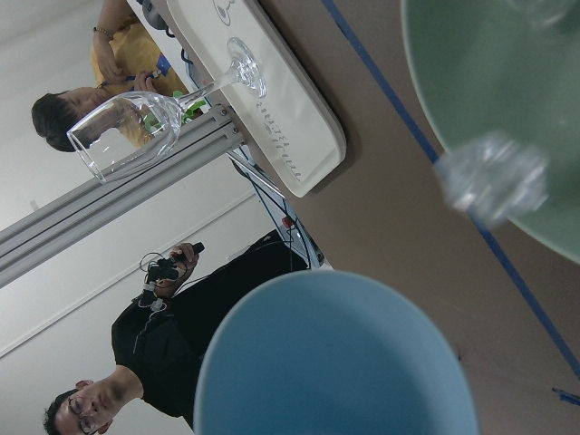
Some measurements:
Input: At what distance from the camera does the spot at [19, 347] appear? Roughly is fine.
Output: roughly 209 centimetres
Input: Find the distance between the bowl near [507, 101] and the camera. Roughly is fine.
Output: roughly 17 centimetres
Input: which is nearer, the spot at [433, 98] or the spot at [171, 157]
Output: the spot at [433, 98]
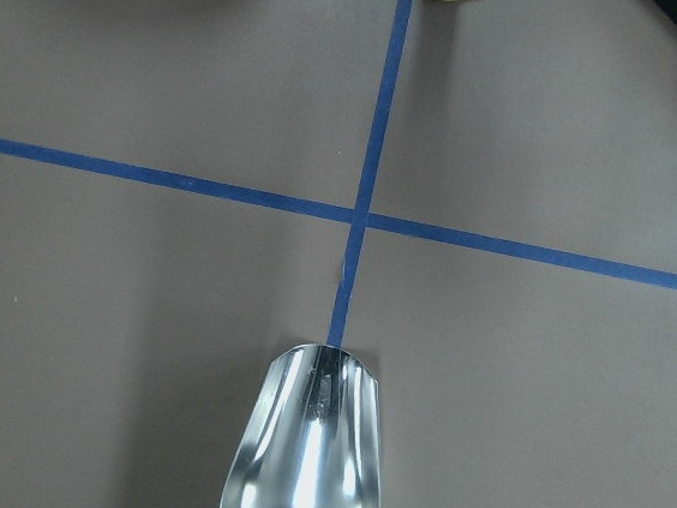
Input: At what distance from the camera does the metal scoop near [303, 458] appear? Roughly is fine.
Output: roughly 35 centimetres
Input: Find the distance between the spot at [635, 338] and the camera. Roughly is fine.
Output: roughly 38 centimetres
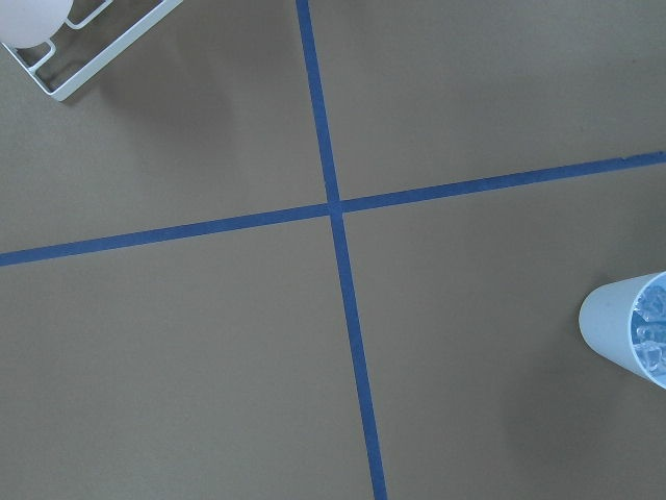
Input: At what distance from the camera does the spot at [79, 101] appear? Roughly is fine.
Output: roughly 39 centimetres
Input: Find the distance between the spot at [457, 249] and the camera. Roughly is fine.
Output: roughly 38 centimetres
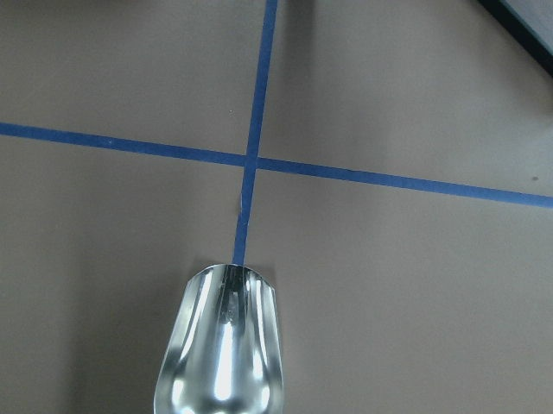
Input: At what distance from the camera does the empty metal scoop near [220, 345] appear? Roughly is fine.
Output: roughly 32 centimetres
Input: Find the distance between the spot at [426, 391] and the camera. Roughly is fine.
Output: roughly 36 centimetres
